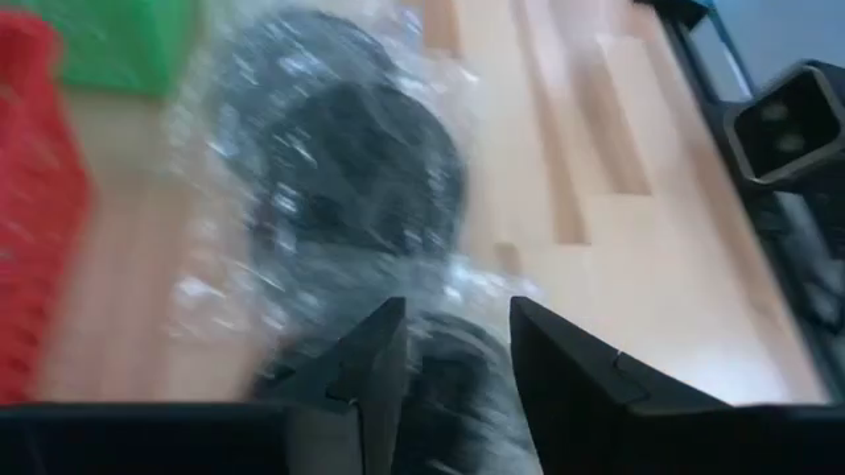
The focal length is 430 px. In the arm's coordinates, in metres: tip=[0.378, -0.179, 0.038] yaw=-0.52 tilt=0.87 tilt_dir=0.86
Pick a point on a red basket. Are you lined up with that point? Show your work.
Red basket: at (42, 173)
Going straight down, the gripper lands at: (435, 348)
Gap right in the picture ≈ -0.111 m
Gap up in the picture ≈ 0.032 m
Picture right, in the arm's axes = (cos(yaw), sin(yaw)) = (cos(-0.52), sin(-0.52)) = (0.868, -0.497)
Picture up, in the arm's axes = (-sin(yaw), cos(yaw)) = (0.497, 0.868)
Move = gap right * picture right + gap up * picture up = -0.111 * (0.868, -0.497) + 0.032 * (0.497, 0.868) = (-0.080, 0.083) m
Goal = tip + move = (0.378, -0.179) + (-0.080, 0.083) = (0.298, -0.096) m
Distance to move = sqrt((-0.080)^2 + 0.083^2) = 0.115 m
Lined up (within 0.02 m)? 0.115 >= 0.02, so no
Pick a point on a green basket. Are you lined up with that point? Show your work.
Green basket: at (127, 34)
Going straight down, the gripper lands at: (435, 348)
Gap right in the picture ≈ -0.102 m
Gap up in the picture ≈ 0.080 m
Picture right, in the arm's axes = (cos(yaw), sin(yaw)) = (cos(-0.52), sin(-0.52)) = (0.868, -0.497)
Picture up, in the arm's axes = (-sin(yaw), cos(yaw)) = (0.497, 0.868)
Move = gap right * picture right + gap up * picture up = -0.102 * (0.868, -0.497) + 0.080 * (0.497, 0.868) = (-0.049, 0.120) m
Goal = tip + move = (0.378, -0.179) + (-0.049, 0.120) = (0.329, -0.059) m
Distance to move = sqrt((-0.049)^2 + 0.120^2) = 0.130 m
Lined up (within 0.02 m)? 0.130 >= 0.02, so no
